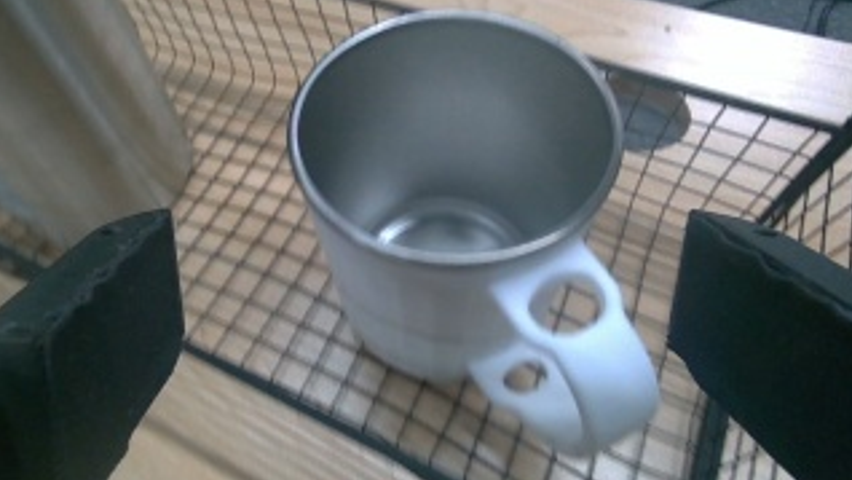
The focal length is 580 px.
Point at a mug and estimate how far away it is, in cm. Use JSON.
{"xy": [451, 191], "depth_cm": 24.3}
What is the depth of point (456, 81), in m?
0.197
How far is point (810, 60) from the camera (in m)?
0.289
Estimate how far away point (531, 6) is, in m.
0.329
